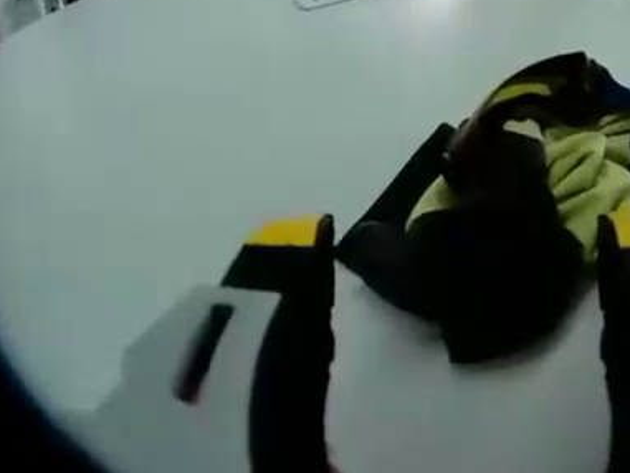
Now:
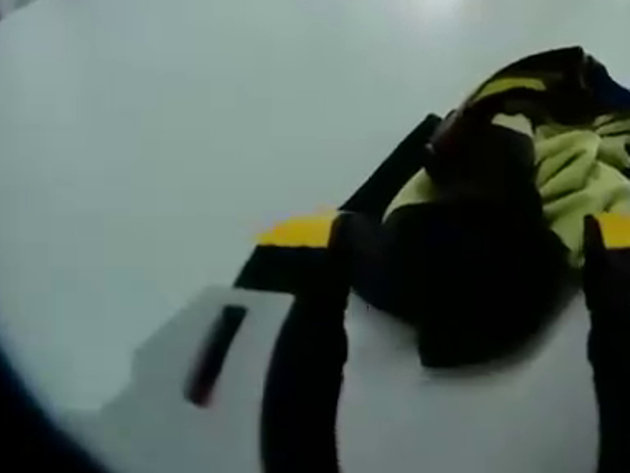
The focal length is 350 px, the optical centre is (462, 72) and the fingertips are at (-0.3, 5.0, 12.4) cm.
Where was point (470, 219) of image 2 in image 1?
[487, 222]
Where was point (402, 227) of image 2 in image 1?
[423, 234]
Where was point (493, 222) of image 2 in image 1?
[510, 224]
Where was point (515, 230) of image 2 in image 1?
[530, 232]
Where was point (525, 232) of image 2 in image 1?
[540, 233]
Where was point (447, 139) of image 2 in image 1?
[463, 148]
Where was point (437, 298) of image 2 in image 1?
[459, 297]
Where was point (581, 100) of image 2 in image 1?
[586, 102]
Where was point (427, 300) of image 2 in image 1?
[449, 299]
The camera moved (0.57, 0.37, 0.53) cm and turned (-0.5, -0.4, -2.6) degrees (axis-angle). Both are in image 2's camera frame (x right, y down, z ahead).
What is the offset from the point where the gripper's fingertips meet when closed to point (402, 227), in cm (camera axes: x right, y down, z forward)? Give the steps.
Match in image 1: (423, 234)
Lens distortion: too large to triangulate
Estimated depth ≈ 15.9 cm
Right of the camera ≈ -3.0 cm
Down from the camera ≈ 7.6 cm
From the fingertips = (right, down, depth) − fingertips = (-3.0, 7.6, 15.9) − (-0.3, 5.0, 12.4) = (-2.7, 2.6, 3.5) cm
Would the fingertips close on that exact spot? no
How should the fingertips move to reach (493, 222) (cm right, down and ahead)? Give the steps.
Match in image 1: (510, 224)
Lens distortion: too large to triangulate
Estimated depth ≈ 16.1 cm
Right of the camera ≈ 1.5 cm
Down from the camera ≈ 7.4 cm
From the fingertips = (right, down, depth) − fingertips = (1.5, 7.4, 16.1) − (-0.3, 5.0, 12.4) = (1.8, 2.4, 3.7) cm
Would the fingertips close on that exact spot? no
